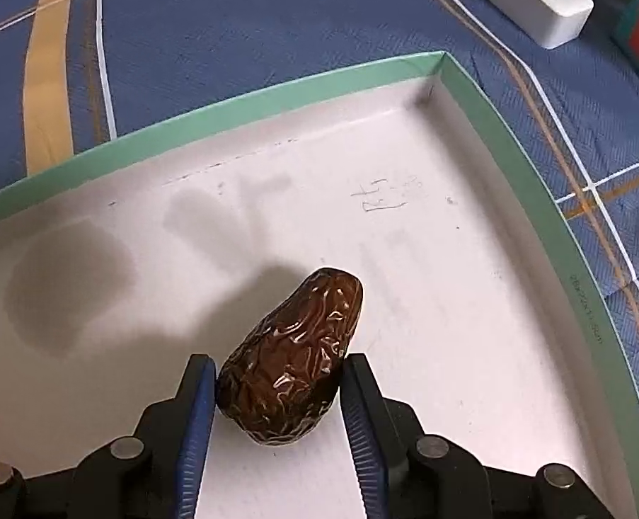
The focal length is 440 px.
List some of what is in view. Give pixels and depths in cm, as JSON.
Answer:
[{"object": "date", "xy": [291, 358], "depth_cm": 11.0}]

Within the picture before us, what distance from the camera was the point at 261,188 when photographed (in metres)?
0.17

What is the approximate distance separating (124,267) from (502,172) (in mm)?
149

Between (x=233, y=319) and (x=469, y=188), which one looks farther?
(x=469, y=188)

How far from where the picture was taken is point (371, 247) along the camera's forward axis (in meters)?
0.16

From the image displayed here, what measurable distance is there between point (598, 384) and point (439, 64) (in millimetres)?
139

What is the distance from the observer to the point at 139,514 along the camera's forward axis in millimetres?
59

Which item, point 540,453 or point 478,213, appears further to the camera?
point 478,213

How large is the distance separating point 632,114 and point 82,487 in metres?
0.29

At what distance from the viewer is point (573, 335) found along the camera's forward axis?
140mm

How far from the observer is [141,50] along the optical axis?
18.6 cm

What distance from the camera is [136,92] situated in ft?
0.58

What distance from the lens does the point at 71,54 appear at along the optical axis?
7.26 inches

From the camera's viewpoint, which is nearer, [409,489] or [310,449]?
[409,489]

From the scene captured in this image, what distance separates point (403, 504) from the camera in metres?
0.07

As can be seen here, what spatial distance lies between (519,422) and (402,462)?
8.8cm

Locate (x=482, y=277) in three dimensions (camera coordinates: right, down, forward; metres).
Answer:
(0.062, 0.007, 0.157)

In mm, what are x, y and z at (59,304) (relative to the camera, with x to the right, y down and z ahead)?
(-99, 18, 145)
